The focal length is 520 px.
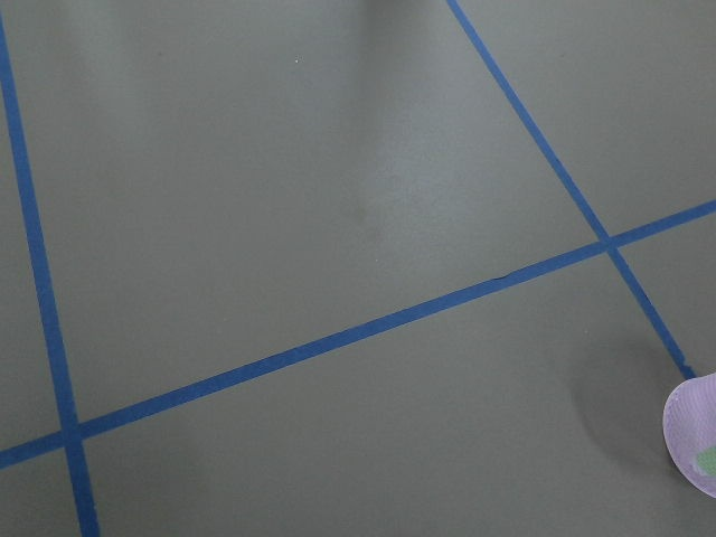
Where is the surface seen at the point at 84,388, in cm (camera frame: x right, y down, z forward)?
(-17.2, 7.4, 32.6)

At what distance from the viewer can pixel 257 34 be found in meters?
0.460

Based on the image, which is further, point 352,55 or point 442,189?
point 352,55

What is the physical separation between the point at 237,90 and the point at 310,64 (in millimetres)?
69

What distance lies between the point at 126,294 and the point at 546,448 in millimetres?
300

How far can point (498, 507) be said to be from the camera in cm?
32.5

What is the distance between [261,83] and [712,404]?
0.415m

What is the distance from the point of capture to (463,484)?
1.077 ft

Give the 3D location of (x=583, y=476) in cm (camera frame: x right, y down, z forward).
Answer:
(14.7, 13.4, 33.9)

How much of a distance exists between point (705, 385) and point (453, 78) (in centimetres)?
31.3

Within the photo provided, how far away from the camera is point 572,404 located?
357 mm

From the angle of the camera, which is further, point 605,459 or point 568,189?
point 568,189

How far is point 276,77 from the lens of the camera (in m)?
0.443

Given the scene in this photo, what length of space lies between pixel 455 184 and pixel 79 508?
1.114ft

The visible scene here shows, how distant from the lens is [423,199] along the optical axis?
410 mm

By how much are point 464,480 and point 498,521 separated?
0.031 meters

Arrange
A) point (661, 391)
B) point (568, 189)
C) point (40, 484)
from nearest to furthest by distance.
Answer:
point (40, 484)
point (661, 391)
point (568, 189)

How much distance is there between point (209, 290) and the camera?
1.185 feet

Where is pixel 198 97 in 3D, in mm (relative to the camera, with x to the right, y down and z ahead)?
(-131, -142, 425)

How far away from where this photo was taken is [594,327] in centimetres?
38.2

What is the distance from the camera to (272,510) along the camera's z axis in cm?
31.1

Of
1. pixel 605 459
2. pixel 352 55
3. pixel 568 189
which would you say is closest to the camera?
pixel 605 459

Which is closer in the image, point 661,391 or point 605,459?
point 605,459
